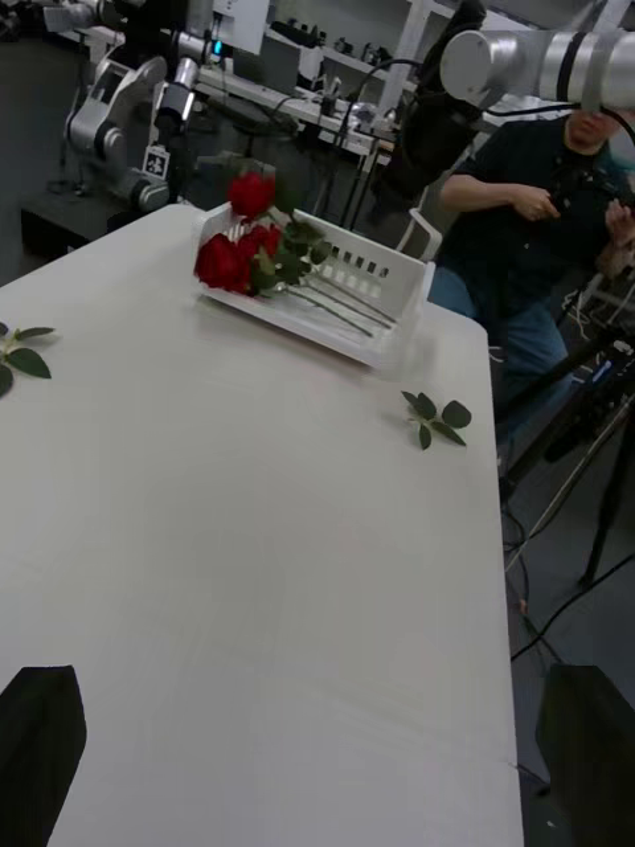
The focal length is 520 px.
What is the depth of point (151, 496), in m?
0.512
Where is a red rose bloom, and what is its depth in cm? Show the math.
Location: (250, 195)
Edges: (229, 196), (274, 196)
Size in the image = 274 − 229 = 45 px
Physical size ≈ 7.2 cm
Depth = focal length × physical size ÷ size in the image = 520 × 7.2 ÷ 45 = 83.2 cm
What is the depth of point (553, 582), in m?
1.675
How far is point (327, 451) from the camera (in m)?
0.642
